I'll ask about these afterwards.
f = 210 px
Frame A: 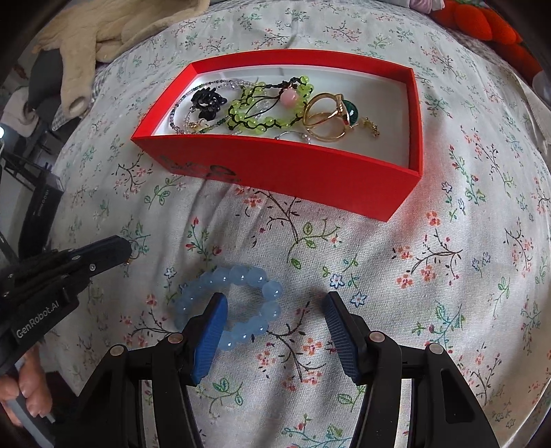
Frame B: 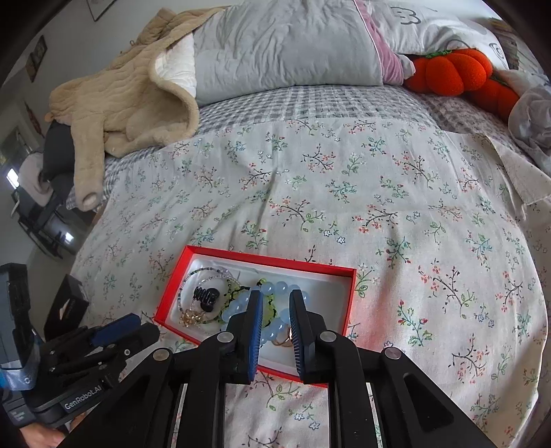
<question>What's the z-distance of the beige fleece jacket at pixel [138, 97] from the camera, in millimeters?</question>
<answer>589 millimeters</answer>
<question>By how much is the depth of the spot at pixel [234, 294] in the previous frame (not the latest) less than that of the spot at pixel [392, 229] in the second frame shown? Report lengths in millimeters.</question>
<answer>99 millimeters</answer>
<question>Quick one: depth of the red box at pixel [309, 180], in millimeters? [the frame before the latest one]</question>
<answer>105 millimeters</answer>
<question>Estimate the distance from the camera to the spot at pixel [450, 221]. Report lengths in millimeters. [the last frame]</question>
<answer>208 millimeters</answer>
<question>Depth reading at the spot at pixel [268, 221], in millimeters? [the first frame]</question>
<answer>132 millimeters</answer>
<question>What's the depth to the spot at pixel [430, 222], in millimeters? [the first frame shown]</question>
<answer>112 millimeters</answer>
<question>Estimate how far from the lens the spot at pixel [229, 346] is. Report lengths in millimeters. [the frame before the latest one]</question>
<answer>114 millimeters</answer>
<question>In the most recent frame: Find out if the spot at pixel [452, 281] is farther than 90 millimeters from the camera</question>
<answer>yes</answer>
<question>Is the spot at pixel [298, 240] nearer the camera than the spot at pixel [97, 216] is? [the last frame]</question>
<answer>yes</answer>
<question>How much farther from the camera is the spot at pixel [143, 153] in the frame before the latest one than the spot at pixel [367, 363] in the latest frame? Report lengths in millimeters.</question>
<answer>110 millimeters</answer>
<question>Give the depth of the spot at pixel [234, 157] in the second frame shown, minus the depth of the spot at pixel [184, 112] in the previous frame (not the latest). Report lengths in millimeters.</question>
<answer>235 millimeters</answer>
